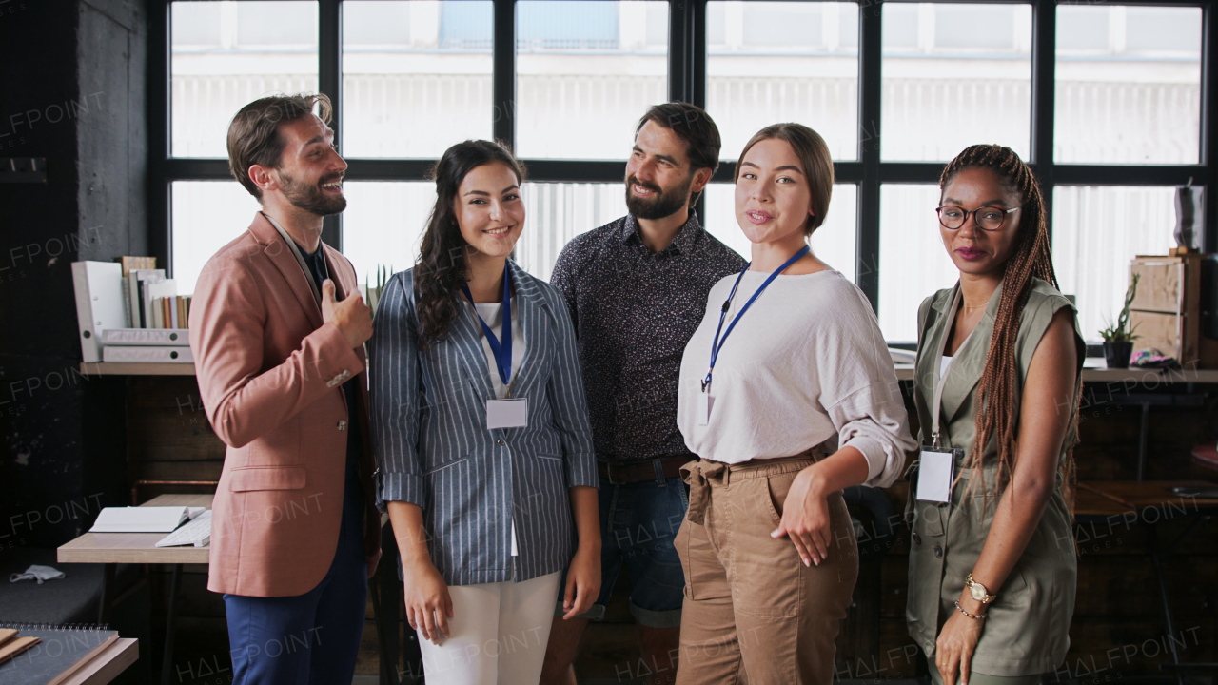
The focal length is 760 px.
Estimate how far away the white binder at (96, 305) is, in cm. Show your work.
Edges: (92, 260), (101, 360)
True size ≈ 36.3 cm
Size in pixels = sqrt((101 - 92)^2 + (360 - 260)^2) = 100 px
Depth = focal length * true size / size in pixels = 760 * 36.3 / 100 = 275.9 cm
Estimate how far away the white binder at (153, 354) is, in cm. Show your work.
Edges: (102, 354), (192, 354)
True size ≈ 32.8 cm
Size in pixels = 192 - 102 = 90 px
Depth = focal length * true size / size in pixels = 760 * 32.8 / 90 = 277.0 cm
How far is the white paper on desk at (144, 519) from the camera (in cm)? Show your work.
Edges: (97, 517), (188, 517)
True size ≈ 28.2 cm
Size in pixels = 188 - 97 = 91 px
Depth = focal length * true size / size in pixels = 760 * 28.2 / 91 = 235.5 cm
